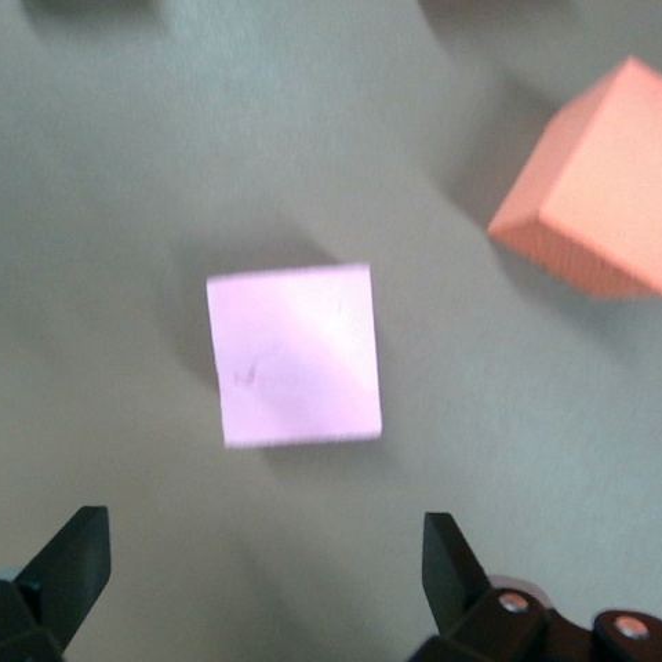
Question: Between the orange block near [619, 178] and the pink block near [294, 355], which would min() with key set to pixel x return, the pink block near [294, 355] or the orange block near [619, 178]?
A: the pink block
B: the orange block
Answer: A

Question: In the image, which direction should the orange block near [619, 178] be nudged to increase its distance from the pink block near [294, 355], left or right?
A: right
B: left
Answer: A

